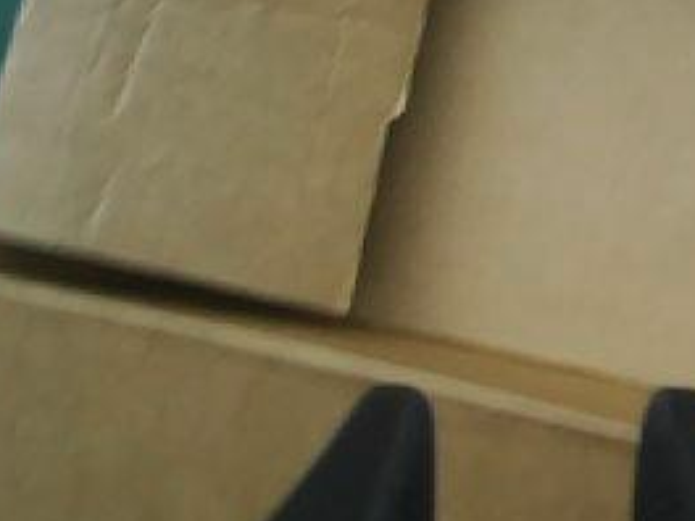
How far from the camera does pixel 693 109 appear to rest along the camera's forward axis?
1.220 feet

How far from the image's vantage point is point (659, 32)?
14.90 inches

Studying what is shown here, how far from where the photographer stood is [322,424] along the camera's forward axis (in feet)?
0.89

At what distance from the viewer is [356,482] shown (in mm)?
100

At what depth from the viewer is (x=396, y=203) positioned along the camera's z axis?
39.8 cm

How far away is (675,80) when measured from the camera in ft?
1.23

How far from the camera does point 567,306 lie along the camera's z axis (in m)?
0.38

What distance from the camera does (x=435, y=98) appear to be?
399 millimetres

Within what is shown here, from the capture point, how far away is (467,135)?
395 mm
